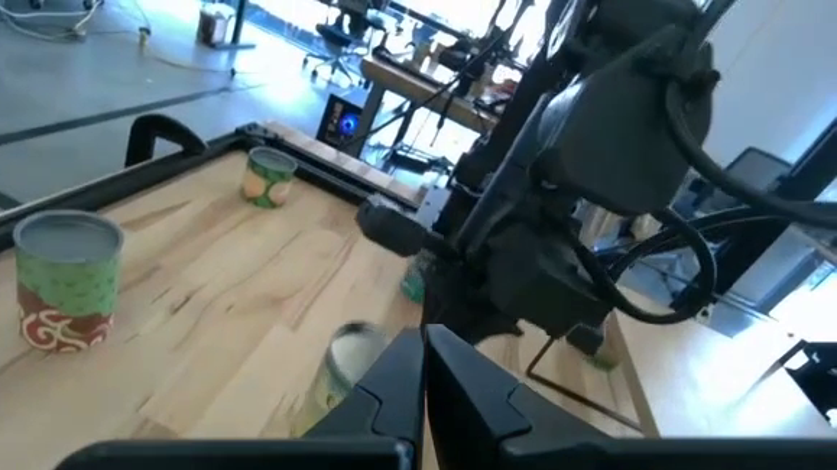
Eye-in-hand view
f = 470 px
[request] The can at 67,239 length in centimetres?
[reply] Roughly 10.4 cm at its longest.
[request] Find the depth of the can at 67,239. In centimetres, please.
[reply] 32.8 cm or so.
